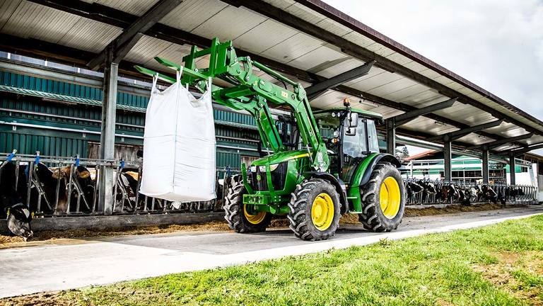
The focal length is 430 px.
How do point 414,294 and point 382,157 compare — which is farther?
point 382,157

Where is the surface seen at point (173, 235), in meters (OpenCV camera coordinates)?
(-1.84, 1.54, 8.01)

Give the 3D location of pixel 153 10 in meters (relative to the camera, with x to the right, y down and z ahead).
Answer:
(-2.28, -2.75, 8.27)

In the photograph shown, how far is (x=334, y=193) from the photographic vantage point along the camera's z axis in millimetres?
7688

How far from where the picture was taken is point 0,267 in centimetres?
445

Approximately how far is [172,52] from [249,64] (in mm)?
4114

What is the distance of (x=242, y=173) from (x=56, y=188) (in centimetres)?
363

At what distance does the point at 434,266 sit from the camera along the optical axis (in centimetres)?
438

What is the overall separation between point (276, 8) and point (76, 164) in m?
5.16

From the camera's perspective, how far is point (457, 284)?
3.68 meters

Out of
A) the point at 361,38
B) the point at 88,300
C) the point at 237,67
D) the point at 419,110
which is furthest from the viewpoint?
the point at 419,110

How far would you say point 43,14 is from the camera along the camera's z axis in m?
8.33

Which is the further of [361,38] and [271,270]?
[361,38]

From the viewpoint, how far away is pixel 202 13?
345 inches

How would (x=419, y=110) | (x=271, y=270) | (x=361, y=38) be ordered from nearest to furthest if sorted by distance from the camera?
(x=271, y=270) < (x=361, y=38) < (x=419, y=110)

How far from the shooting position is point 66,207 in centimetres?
852

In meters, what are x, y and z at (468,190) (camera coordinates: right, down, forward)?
(10.00, 1.92, 21.69)

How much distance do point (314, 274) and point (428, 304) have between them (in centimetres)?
120

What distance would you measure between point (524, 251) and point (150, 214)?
708 cm

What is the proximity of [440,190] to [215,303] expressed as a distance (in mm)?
18484

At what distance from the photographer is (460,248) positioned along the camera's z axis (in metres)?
5.50

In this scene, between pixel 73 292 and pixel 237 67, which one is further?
pixel 237 67

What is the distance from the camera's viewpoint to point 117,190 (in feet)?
32.1
